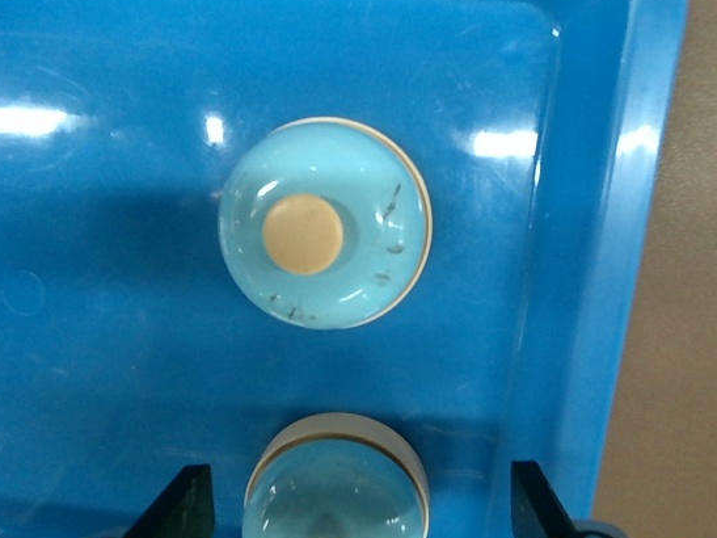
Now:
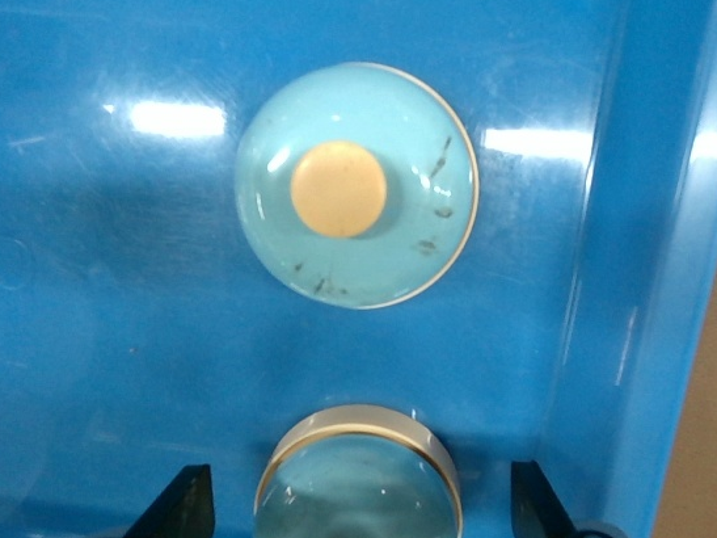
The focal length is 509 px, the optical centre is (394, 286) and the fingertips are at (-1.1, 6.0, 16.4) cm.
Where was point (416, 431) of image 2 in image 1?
[382, 433]
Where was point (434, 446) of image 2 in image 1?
[399, 445]
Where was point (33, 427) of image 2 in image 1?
[49, 437]
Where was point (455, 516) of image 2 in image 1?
[420, 508]
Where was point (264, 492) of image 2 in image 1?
[252, 492]
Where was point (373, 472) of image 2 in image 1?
[345, 472]
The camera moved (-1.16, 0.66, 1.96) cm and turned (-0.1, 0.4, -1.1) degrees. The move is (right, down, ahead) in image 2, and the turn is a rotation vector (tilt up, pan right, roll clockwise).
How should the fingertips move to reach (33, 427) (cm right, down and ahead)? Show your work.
Same point in image 1: (49, 437)
Lens distortion: small
Corrected for the turn = (49, 437) rotated by (0.1, -0.4, 1.1) degrees = (41, 430)
Disparity in x = 41 − 33 = 8 px, too small to triangulate
Depth by eye ≈ 17.0 cm
Right of the camera = (x − centre x) × depth ÷ focal length = (33 − 394) × 17.0 ÷ 509 = -12.1 cm
Down from the camera = (y − centre y) × depth ÷ focal length = (427 − 286) × 17.0 ÷ 509 = 4.7 cm
From the fingertips = (right, down, depth) − fingertips = (-12.1, 4.7, 17.0) − (-1.1, 6.0, 16.4) = (-11.0, -1.3, 0.6) cm
Is that point where the fingertips would close? no
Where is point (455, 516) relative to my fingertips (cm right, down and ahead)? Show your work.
Same point in image 1: (420, 508)
Lens distortion: small
Corrected for the turn = (420, 508) rotated by (0.1, -0.4, 1.1) degrees = (412, 507)
Disparity in x = 412 − 455 = -43 px
Pixels from centre = 412 − 394 = 18 px
Depth = (focal length × move right − pixels from centre × move ahead) ÷ disparity = (509 × (-1.16) − 18 × 1.96) ÷ (-43) = (-590.44 − 35.28) ÷ (-43) = -625.72 ÷ (-43) = 14.6 cm
Right of the camera = (x − centre x) × depth ÷ focal length = (455 − 394) × 14.6 ÷ 509 = 1.7 cm
Down from the camera = (y − centre y) × depth ÷ focal length = (516 − 286) × 14.6 ÷ 509 = 6.6 cm
From the fingertips = (right, down, depth) − fingertips = (1.7, 6.6, 14.6) − (-1.1, 6.0, 16.4) = (2.8, 0.6, -1.8) cm
Is that point where the fingertips would close? maybe
